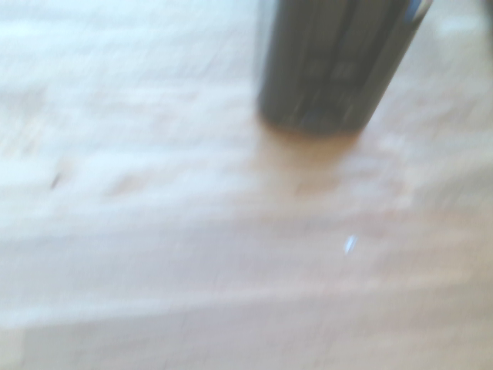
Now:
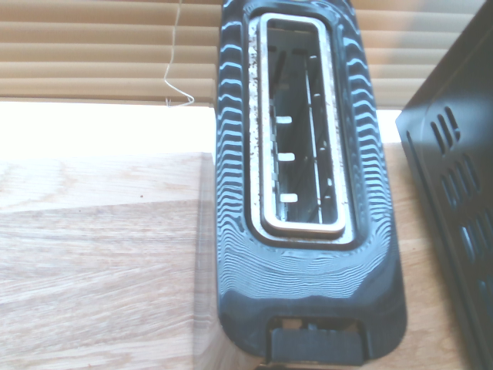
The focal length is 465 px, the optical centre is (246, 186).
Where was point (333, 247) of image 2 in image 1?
out of view
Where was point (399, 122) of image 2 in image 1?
out of view
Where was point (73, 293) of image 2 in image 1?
[155, 30]
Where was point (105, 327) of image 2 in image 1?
[184, 58]
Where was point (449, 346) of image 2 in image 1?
out of view
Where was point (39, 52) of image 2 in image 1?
out of view
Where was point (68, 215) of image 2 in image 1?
out of view
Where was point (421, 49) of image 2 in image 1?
out of view
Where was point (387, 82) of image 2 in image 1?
out of view
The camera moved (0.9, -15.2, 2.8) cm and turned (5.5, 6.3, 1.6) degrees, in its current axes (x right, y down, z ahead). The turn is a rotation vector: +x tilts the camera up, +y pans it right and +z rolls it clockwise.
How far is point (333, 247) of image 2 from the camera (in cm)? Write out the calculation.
In image 1: out of view, so can't triangulate
Depth ≈ 19.6 cm
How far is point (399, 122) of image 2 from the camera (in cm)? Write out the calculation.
In image 1: out of view, so can't triangulate
Depth ≈ 40.0 cm
